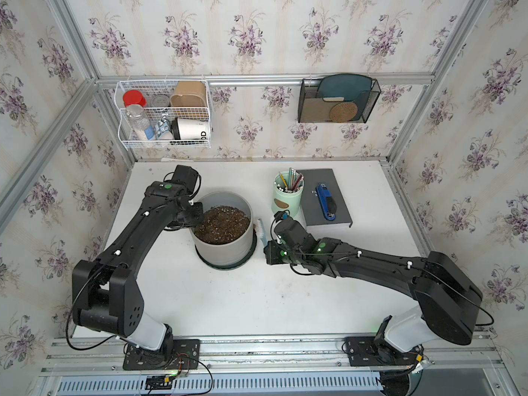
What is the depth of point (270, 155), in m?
1.262
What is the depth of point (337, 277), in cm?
60.7
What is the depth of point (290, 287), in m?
0.870
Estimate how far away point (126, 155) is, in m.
1.209
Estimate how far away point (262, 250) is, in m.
0.947
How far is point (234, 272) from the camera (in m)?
0.891
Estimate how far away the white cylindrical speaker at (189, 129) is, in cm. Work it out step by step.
True size ≈ 12.9 cm
Opposite edges: (170, 129), (208, 129)
Size in the image = 208 − 170 = 38 px
Focal length ≈ 270 px
Depth = focal length × true size / size in the image = 270 × 12.9 / 38 = 91.7 cm
